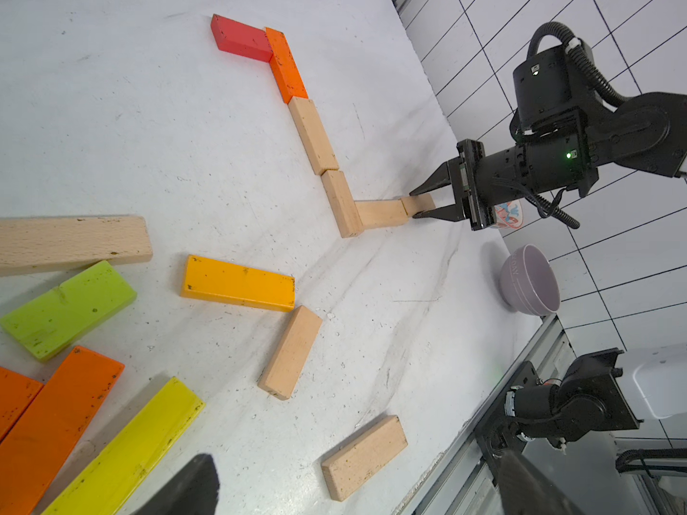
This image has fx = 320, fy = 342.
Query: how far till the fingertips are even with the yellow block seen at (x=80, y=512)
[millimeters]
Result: ~41mm
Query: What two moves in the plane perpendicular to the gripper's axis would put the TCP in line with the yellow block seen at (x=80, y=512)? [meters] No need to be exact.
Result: left by 0.14m, down by 0.09m
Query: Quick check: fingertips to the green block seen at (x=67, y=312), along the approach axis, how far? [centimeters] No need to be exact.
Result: ~10cm
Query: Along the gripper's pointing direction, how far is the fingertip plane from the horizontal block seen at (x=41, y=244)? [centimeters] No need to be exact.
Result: ~12cm
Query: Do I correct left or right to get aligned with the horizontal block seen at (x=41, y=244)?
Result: left
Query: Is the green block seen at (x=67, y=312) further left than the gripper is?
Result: yes
